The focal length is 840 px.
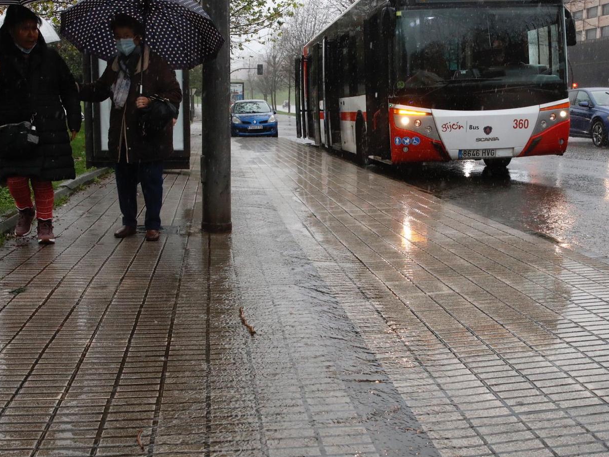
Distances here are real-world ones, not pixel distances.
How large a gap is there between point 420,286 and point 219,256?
181 cm

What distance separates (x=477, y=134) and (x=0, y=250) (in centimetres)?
823

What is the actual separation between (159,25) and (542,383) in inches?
209

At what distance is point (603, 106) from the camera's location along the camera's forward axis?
23151 millimetres

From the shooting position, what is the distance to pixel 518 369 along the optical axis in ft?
13.3

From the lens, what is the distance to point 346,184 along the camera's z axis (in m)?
12.9

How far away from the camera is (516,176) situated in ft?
48.3

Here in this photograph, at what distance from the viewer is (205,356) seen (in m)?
4.27

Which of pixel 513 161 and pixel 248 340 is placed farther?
pixel 513 161

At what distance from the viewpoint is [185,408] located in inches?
141

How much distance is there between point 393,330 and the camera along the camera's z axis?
15.6 feet

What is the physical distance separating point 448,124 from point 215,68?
6322 mm

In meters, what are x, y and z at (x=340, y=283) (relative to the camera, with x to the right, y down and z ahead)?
(0.25, 0.39, 5.89)

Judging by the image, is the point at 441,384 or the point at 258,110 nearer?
the point at 441,384

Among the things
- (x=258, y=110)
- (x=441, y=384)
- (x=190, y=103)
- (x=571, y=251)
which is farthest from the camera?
(x=258, y=110)

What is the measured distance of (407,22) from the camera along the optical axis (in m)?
13.4

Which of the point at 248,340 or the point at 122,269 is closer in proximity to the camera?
the point at 248,340

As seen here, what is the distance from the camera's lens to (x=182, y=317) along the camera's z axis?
4.99 metres

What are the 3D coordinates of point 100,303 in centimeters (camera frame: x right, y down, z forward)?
(-126, 47, 529)

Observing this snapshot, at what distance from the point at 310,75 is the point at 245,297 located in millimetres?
19549

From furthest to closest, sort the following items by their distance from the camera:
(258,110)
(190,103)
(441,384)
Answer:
(258,110)
(190,103)
(441,384)

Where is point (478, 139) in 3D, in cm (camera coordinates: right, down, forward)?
(276, -140, 1320)

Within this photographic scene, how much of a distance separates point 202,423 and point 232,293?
7.07ft
